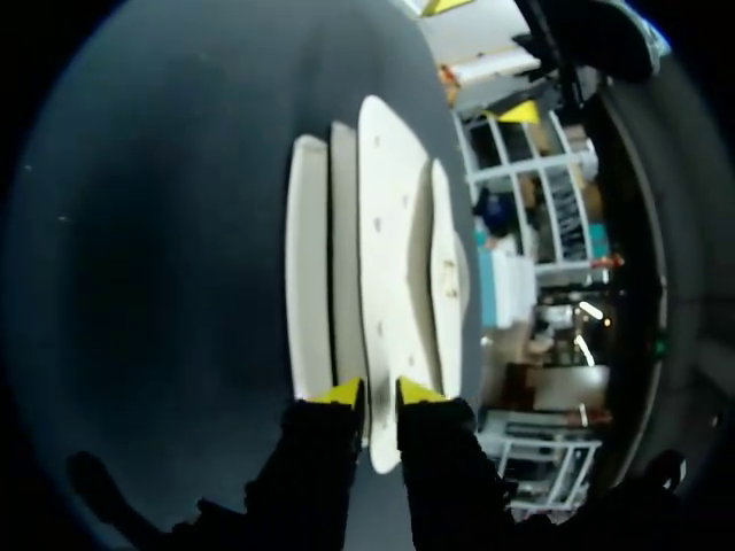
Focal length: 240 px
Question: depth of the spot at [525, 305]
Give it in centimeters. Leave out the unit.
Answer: 144.4

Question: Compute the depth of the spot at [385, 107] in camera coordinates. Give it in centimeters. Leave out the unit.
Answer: 11.8

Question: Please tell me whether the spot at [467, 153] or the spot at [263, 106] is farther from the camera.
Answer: spot at [467, 153]

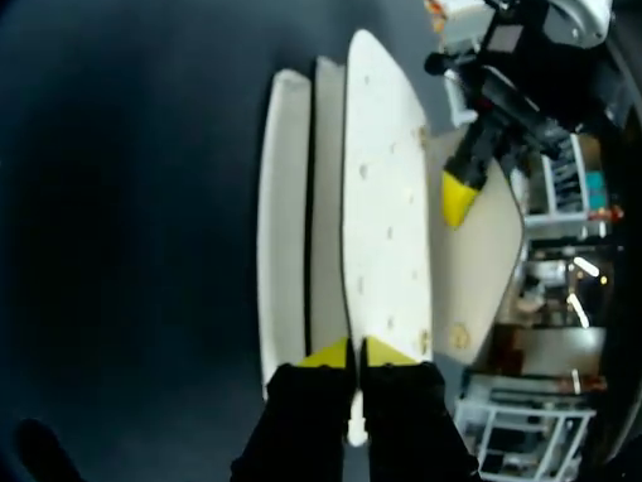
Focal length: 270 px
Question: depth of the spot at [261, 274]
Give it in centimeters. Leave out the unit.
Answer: 13.5

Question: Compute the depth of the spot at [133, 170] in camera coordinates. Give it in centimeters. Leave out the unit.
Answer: 9.0

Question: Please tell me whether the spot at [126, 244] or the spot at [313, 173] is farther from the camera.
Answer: spot at [313, 173]

